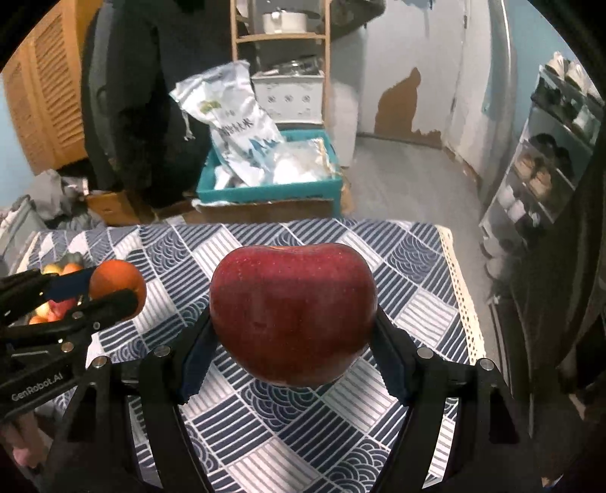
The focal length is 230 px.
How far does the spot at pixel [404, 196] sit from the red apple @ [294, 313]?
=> 45.6 inches
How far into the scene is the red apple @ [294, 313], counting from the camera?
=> 3.3 inches
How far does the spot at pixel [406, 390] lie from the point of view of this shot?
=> 2.4 inches
